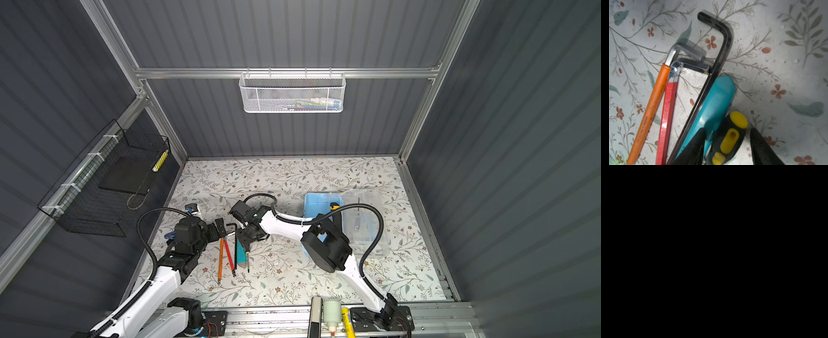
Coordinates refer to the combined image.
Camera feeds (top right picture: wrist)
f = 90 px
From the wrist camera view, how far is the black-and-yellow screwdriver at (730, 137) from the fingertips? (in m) Around 0.016m.
